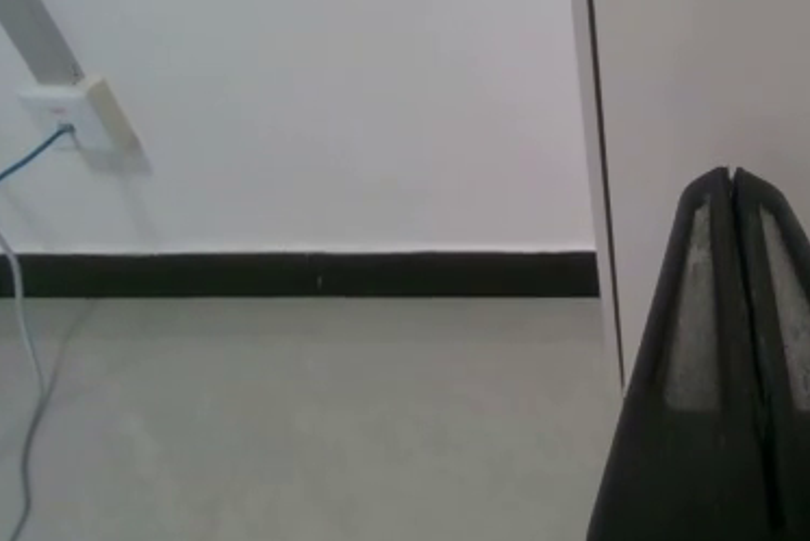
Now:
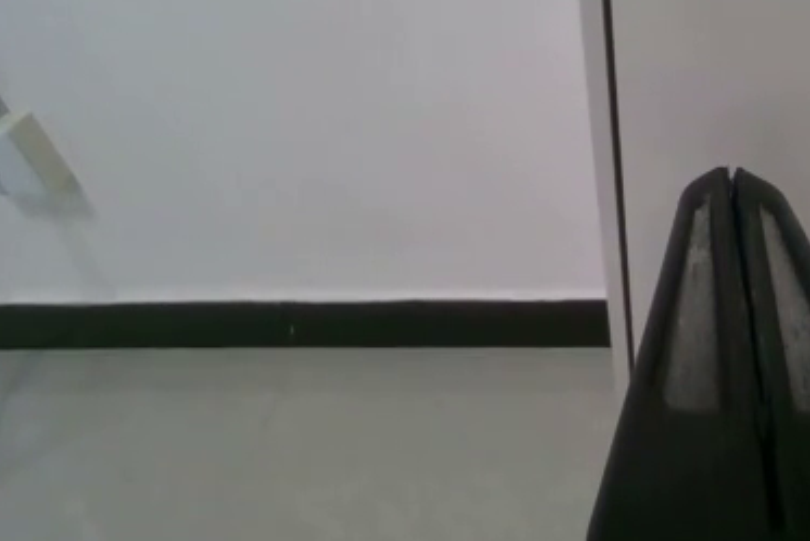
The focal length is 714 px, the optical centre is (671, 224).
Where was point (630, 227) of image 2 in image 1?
[610, 140]
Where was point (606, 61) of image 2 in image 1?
[589, 3]
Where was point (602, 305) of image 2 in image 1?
[592, 256]
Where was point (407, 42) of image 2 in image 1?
[428, 15]
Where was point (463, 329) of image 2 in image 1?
[472, 278]
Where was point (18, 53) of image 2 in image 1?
[97, 25]
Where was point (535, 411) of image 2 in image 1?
[536, 349]
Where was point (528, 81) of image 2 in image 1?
[531, 50]
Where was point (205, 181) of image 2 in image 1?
[249, 140]
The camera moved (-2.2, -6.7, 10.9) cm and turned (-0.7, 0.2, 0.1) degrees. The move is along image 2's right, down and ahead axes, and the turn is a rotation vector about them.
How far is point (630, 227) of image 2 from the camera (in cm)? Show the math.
Match in image 1: (610, 140)
Lens distortion: small
Without the rotation = (610, 140) rotated by (0.7, -0.2, -0.1) degrees = (607, 131)
Parallax in y = 131 - 227 = -96 px
Pixels from centre = 131 - 224 = -93 px
Depth = (focal length * move down - pixels from centre * move ahead) / parallax = (714 * (-6.7) - (-93) * 10.9) / (-96) = (-4783.8 - (-1013.7)) / (-96) = -3770.1 / (-96) = 39.3 cm
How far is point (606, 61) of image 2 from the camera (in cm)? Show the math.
Match in image 1: (589, 3)
Lens distortion: small
Without the rotation = (589, 3) rotated by (0.7, -0.2, -0.1) degrees = (586, -7)
Parallax in y = -7 - 61 = -68 px
Pixels from centre = -7 - 224 = -231 px
Depth = (focal length * move down - pixels from centre * move ahead) / parallax = (714 * (-6.7) - (-231) * 10.9) / (-68) = (-4783.8 - (-2517.9)) / (-68) = -2265.9 / (-68) = 33.3 cm
